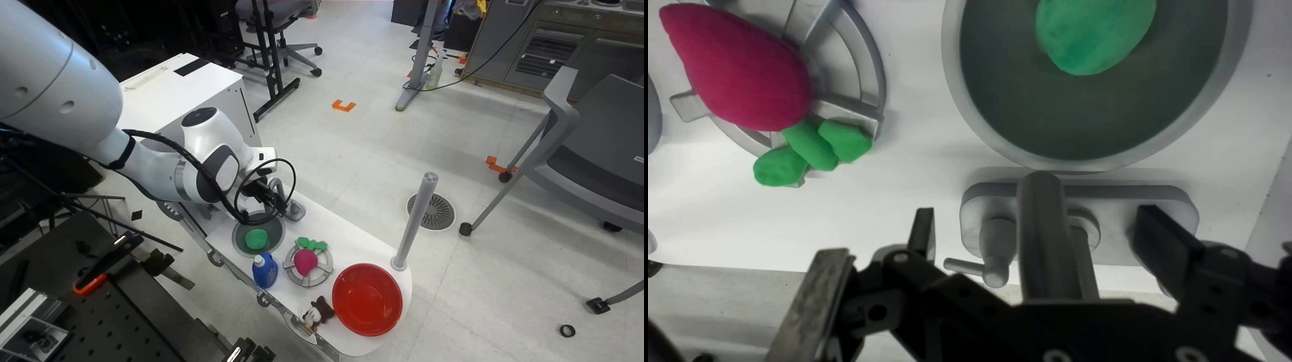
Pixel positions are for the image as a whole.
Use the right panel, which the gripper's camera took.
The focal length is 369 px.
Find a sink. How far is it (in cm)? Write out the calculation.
Location: (1101, 126)
Endpoints: (947, 86), (1226, 86)
Size in pixels = 1226 - 947 = 279 px
Actual size ~ 15.2 cm
Distance = focal length * actual size / size in pixels = 369 * 15.2 / 279 = 20.1 cm
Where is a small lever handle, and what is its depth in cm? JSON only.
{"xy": [995, 252], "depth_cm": 23.1}
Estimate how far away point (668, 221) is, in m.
0.329
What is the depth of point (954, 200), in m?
0.273
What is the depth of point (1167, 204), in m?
0.226
